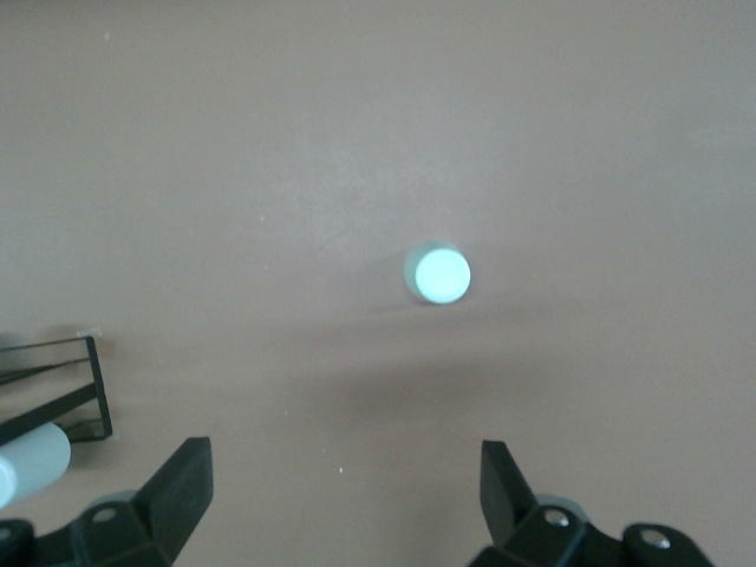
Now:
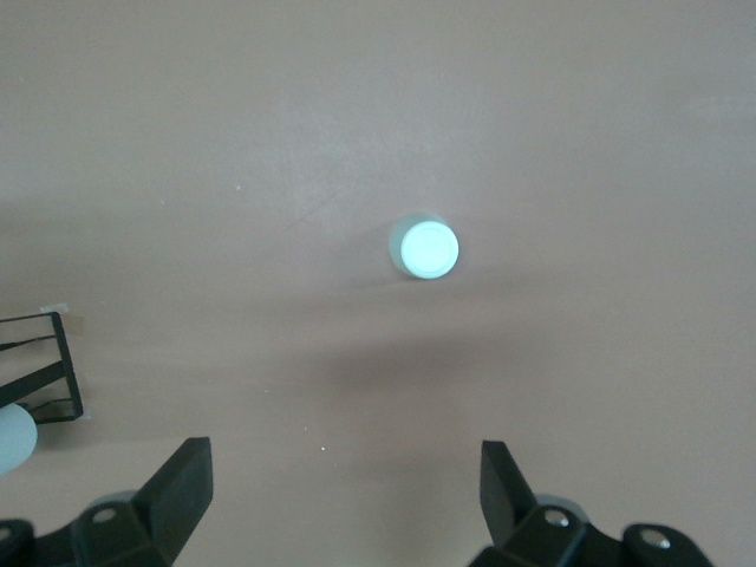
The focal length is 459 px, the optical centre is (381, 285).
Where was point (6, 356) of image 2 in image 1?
[43, 377]
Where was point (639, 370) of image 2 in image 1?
[653, 393]
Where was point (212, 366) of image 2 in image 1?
[234, 388]
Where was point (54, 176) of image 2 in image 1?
[94, 210]
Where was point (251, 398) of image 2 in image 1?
[271, 420]
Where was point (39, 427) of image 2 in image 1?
[72, 445]
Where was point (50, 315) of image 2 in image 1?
[85, 340]
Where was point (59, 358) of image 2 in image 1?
[92, 380]
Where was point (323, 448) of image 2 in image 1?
[340, 469]
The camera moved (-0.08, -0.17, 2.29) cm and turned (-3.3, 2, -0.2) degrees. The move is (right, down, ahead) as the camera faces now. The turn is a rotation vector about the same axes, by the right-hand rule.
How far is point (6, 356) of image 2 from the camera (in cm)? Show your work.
In image 1: (43, 377)
Lens distortion: small
Without the rotation = (43, 377) rotated by (3.3, -2, 0.2) degrees = (21, 351)
Disparity in x = 21 - 6 = 15 px
Pixels from centre = 21 - 381 = -360 px
Depth = (focal length * move right - pixels from centre * move ahead) / disparity = (459 * (-0.08) - (-360) * 2.29) / 15 = (-36.72 - (-824.4)) / 15 = 787.68 / 15 = 52.5 cm
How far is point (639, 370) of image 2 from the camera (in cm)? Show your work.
In image 1: (653, 393)
Lens distortion: small
Without the rotation = (653, 393) rotated by (3.3, -2, 0.2) degrees = (628, 365)
Disparity in x = 628 - 639 = -11 px
Pixels from centre = 628 - 381 = 247 px
Depth = (focal length * move right - pixels from centre * move ahead) / disparity = (459 * (-0.08) - 247 * 2.29) / (-11) = (-36.72 - 565.63) / (-11) = -602.35 / (-11) = 54.8 cm
